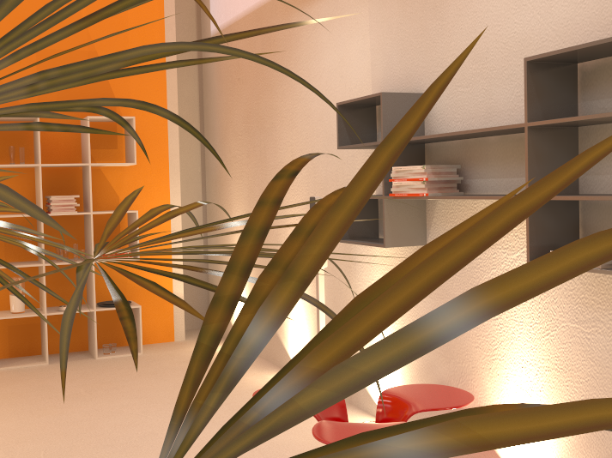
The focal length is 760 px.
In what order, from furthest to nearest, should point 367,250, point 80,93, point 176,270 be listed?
point 176,270 → point 80,93 → point 367,250

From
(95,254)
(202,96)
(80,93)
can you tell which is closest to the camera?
(95,254)

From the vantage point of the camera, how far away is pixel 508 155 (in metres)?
3.42

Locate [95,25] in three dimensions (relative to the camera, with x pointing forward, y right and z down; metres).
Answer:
(6.45, -1.82, -1.77)

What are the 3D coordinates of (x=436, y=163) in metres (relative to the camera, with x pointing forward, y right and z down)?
(3.91, 0.66, -0.33)

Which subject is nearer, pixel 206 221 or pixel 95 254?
pixel 95 254

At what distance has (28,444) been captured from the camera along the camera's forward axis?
4116 millimetres

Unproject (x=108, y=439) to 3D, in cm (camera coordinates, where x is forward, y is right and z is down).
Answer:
(419, -110, 117)

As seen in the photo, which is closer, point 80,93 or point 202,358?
point 202,358

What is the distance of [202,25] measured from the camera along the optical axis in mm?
7156

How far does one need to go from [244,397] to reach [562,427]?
14.9ft

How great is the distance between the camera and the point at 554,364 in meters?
3.24

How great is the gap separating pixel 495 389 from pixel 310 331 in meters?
1.94

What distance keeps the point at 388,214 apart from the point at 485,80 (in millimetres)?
819

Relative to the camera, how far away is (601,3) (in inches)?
115

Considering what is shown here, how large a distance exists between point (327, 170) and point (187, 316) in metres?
3.05

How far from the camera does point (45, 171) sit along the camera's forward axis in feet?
20.7

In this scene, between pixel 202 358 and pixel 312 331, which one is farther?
pixel 312 331

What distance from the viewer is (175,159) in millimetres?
6815

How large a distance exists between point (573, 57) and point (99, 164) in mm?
4201

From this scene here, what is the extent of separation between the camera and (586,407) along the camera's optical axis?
62 centimetres

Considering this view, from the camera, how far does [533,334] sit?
334cm

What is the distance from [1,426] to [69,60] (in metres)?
3.27
